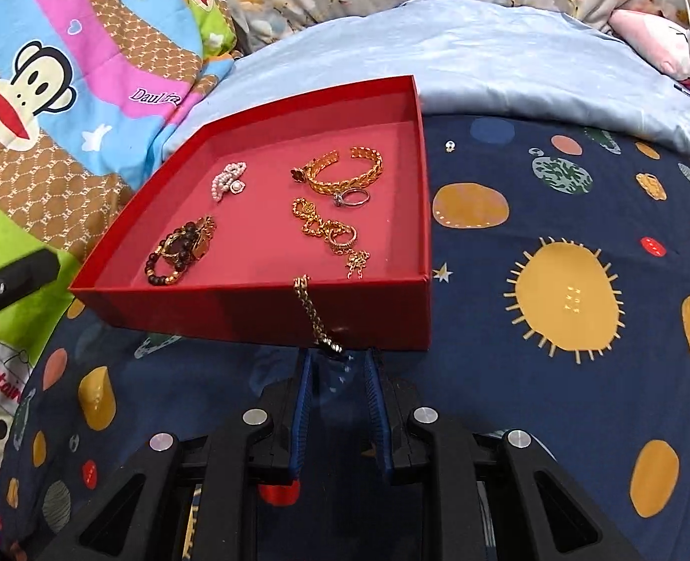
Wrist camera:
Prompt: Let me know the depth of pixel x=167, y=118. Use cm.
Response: Approximately 38.3 cm.

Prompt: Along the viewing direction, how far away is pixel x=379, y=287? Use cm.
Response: Pixel x=379, y=287 sits about 9.6 cm away.

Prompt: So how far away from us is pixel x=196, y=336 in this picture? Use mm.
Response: The depth is 160 mm.

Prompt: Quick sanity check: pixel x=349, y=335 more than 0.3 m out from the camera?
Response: Nope.

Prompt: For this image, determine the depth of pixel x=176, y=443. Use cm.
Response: I'd estimate 6.0 cm.

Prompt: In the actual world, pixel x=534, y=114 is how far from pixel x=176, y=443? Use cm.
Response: It's about 34.2 cm.

